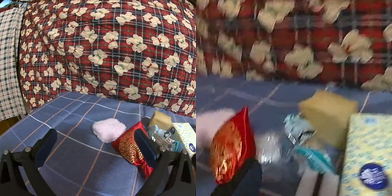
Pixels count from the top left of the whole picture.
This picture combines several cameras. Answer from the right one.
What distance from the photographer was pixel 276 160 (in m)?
0.260

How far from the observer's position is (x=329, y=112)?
0.264 m

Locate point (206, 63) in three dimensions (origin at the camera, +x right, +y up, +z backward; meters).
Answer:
(-0.250, 0.096, -0.599)

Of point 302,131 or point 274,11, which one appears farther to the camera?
point 274,11

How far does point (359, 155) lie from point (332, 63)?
26.1cm

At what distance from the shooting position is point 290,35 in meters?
0.418

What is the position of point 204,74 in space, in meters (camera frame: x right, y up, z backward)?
(-0.264, 0.067, -0.615)

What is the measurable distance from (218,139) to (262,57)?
0.911 ft

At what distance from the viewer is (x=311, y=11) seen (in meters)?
0.380

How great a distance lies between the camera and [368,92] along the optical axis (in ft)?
1.335

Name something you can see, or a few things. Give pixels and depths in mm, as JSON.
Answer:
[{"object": "yellow sponge", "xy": [330, 111], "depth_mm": 265}]

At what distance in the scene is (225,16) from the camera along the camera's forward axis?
461mm

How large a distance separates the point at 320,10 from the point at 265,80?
205 millimetres

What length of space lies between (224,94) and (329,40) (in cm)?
23.9

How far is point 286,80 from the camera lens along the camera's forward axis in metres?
0.483

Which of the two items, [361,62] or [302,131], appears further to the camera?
[361,62]

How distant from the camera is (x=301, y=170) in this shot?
0.674 ft

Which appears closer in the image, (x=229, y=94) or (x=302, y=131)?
(x=302, y=131)
